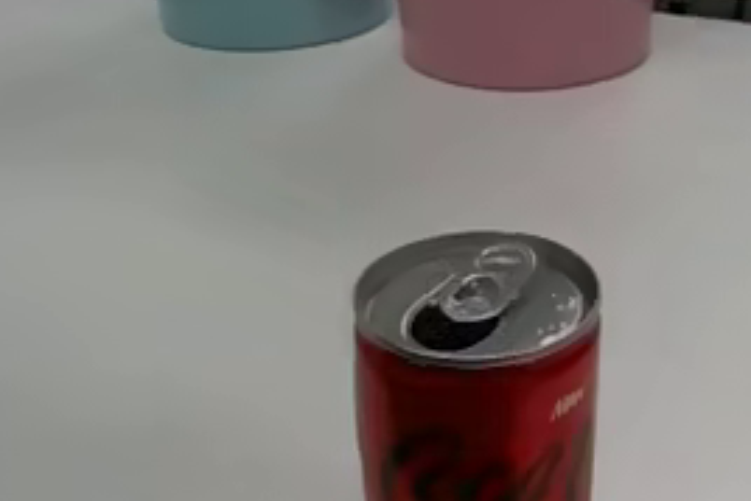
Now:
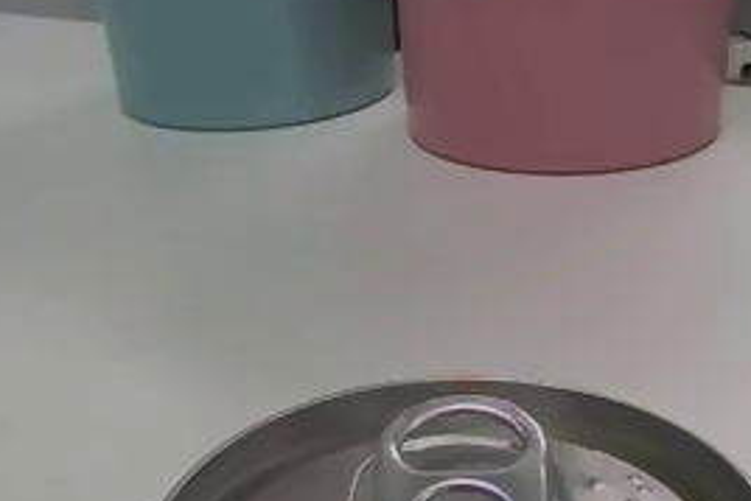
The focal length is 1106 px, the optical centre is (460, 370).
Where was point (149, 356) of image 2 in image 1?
[225, 224]
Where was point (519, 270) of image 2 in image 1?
[487, 163]
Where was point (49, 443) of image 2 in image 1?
[167, 280]
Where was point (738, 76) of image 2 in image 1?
out of view
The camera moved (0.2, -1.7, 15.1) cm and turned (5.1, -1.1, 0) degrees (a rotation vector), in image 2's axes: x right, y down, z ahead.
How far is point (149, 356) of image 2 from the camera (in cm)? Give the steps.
Same point in image 1: (225, 224)
Lens distortion: small
With the camera's turn undone = (225, 224) rotated by (-5.1, 1.1, 0) degrees = (249, 324)
Shift in x = 249 − 149 = 100 px
Pixels from centre = 249 − 460 = -211 px
Depth = (focal length × move right − pixels from centre × move ahead) ÷ shift = (1106 × 0.2 − (-211) × 15.1) ÷ 100 = (221.2 − (-3186.1)) ÷ 100 = 3407.3 ÷ 100 = 34.1 cm
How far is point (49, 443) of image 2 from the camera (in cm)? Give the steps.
Same point in image 1: (167, 280)
Lens distortion: small
With the camera's turn undone = (167, 280) rotated by (-5.1, 1.1, 0) degrees = (191, 379)
Shift in x = 191 − 49 = 142 px
Pixels from centre = 191 − 460 = -269 px
Depth = (focal length × move right − pixels from centre × move ahead) ÷ shift = (1106 × 0.2 − (-269) × 15.1) ÷ 142 = (221.2 − (-4061.9)) ÷ 142 = 4283.1 ÷ 142 = 30.2 cm
